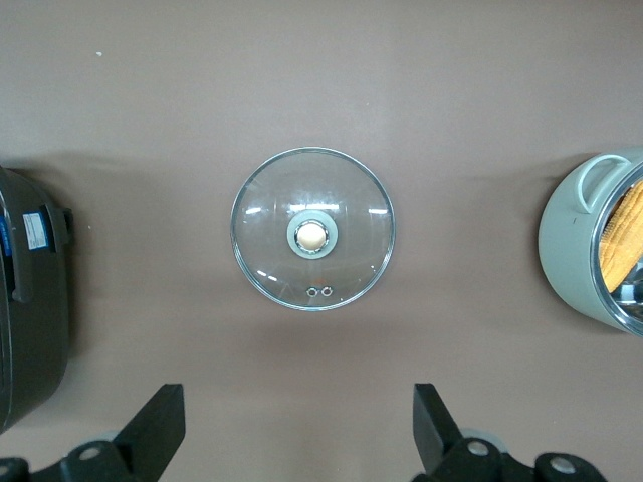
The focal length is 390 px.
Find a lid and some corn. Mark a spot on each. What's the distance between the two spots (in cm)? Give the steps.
Lid: pixel (313, 220), depth ~ 52.9 cm
Corn: pixel (621, 240), depth ~ 50.0 cm
Difference across the image ~ 40.0 cm
Depth difference = 52.9 - 50.0 = 2.9 cm
Total distance = sqrt(difference across the image**2 + depth difference**2) = sqrt(40.0**2 + 2.9**2) = 40.1 cm
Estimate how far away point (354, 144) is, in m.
0.55
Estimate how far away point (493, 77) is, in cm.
53.8
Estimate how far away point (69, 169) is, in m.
0.56
